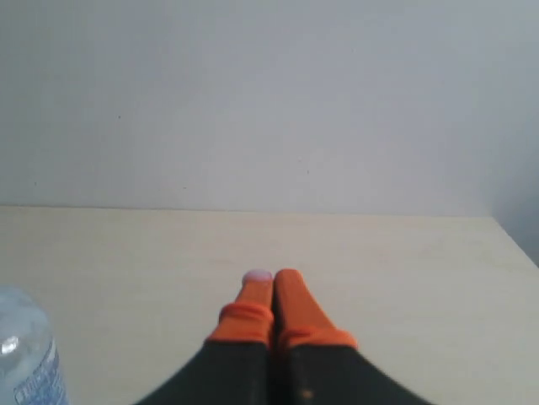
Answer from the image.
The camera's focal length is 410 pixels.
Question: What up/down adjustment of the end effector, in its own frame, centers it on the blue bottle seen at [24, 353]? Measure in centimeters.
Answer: Down: 12.3 cm.

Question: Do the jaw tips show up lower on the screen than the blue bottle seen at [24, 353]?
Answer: No.

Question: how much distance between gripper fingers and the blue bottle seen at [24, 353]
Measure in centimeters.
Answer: 23.2 cm.

